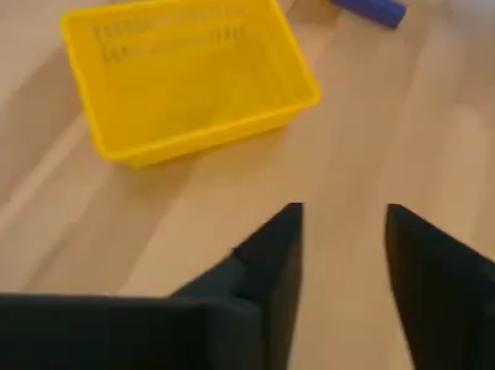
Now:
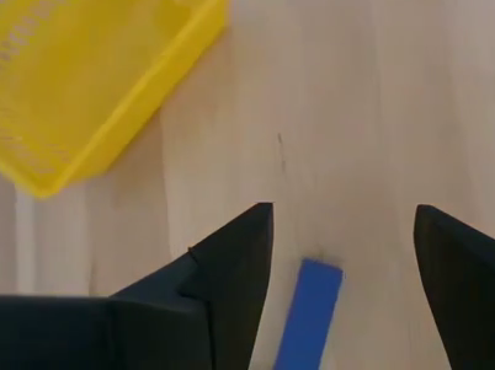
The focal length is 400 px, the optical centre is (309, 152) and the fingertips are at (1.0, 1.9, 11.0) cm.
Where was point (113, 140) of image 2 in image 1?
[168, 151]
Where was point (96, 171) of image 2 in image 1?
[138, 165]
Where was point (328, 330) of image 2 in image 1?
out of view
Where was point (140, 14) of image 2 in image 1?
[227, 86]
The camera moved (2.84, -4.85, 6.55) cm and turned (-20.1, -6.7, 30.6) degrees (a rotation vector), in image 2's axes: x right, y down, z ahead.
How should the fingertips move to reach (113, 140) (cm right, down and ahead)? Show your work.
Match in image 1: (168, 151)
Lens distortion: small
Without the rotation = (168, 151) rotated by (20.1, 6.7, -30.6) degrees = (196, 76)
Shift in x = 196 - 113 = 83 px
Pixels from centre = 196 - 309 = -113 px
Depth = (focal length · move right - pixels from centre · move ahead) / shift = (400 · 2.84 - (-113) · 6.55) / 83 = (1136 - (-740.15)) / 83 = 1876.15 / 83 = 22.6 cm
Right of the camera = (x - centre x) · depth / focal length = (113 - 309) · 22.6 / 400 = -11.1 cm
Down from the camera = (y - centre y) · depth / focal length = (140 - 152) · 22.6 / 400 = -0.7 cm
From the fingertips = (right, down, depth) - fingertips = (-11.1, -0.7, 22.6) - (1.0, 1.9, 11.0) = (-12.1, -2.6, 11.6) cm
Is that point where the fingertips would close? no
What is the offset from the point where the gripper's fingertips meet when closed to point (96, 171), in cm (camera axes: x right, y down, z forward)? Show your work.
Match in image 1: (138, 165)
Lens distortion: small
Without the rotation = (138, 165) rotated by (20.1, 6.7, -30.6) degrees = (180, 103)
Shift in x = 180 - 96 = 84 px
Pixels from centre = 180 - 309 = -129 px
Depth = (focal length · move right - pixels from centre · move ahead) / shift = (400 · 2.84 - (-129) · 6.55) / 84 = (1136 - (-844.95)) / 84 = 1980.95 / 84 = 23.6 cm
Right of the camera = (x - centre x) · depth / focal length = (96 - 309) · 23.6 / 400 = -12.6 cm
Down from the camera = (y - centre y) · depth / focal length = (171 - 152) · 23.6 / 400 = 1.1 cm
From the fingertips = (right, down, depth) - fingertips = (-12.6, 1.1, 23.6) - (1.0, 1.9, 11.0) = (-13.6, -0.8, 12.6) cm
Is that point where the fingertips would close? no
